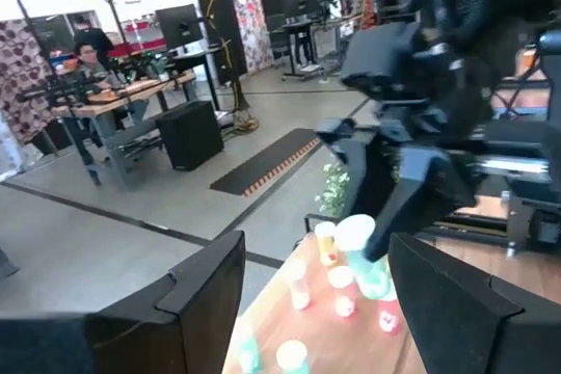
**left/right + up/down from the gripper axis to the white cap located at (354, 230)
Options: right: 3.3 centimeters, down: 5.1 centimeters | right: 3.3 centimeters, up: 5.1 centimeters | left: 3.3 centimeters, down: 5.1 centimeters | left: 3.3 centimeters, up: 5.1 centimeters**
right: 3.3 centimeters, down: 5.1 centimeters

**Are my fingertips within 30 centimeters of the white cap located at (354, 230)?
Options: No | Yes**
Yes

